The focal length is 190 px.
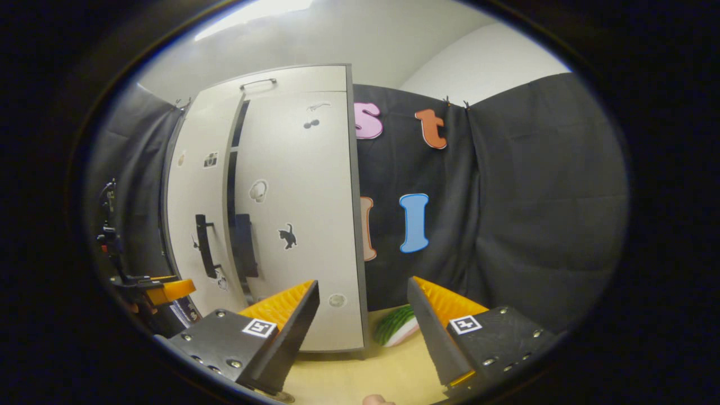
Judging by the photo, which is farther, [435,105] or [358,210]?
[435,105]

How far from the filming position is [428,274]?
0.923 metres

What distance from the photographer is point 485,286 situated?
0.827 meters

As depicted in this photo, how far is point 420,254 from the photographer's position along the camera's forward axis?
899mm

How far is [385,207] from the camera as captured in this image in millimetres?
826

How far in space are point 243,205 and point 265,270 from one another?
0.548 feet

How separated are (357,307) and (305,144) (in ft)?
1.464

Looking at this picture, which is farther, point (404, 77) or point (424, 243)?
point (404, 77)

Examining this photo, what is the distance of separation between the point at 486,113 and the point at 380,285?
4.279 feet

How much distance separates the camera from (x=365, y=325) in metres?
0.386

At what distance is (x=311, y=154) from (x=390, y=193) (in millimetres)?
525

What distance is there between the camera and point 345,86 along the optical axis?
0.392 meters

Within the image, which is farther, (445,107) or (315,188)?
(445,107)

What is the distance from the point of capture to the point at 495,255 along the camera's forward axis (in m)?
0.792

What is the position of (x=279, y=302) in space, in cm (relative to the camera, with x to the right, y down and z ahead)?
(-5.5, 7.5, 10.0)

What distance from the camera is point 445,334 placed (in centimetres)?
6.2

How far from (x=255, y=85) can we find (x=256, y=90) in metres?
0.036

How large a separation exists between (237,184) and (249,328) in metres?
0.368

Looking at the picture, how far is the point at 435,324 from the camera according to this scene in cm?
7.5

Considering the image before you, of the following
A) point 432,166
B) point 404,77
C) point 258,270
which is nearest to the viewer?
point 258,270

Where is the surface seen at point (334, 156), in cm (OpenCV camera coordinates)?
(-5.4, -12.1, 37.2)

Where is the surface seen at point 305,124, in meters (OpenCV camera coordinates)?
(-0.126, -0.212, 0.362)

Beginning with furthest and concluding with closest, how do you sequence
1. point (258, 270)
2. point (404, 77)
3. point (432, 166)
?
1. point (404, 77)
2. point (432, 166)
3. point (258, 270)
